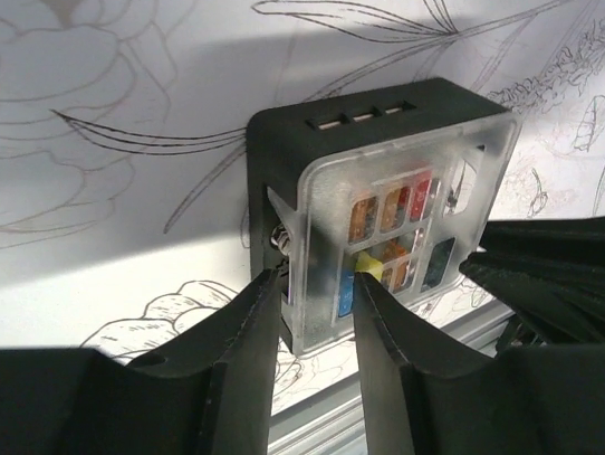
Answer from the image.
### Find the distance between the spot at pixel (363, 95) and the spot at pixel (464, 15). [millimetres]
51 millimetres

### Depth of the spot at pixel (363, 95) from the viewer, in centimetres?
14.7 centimetres

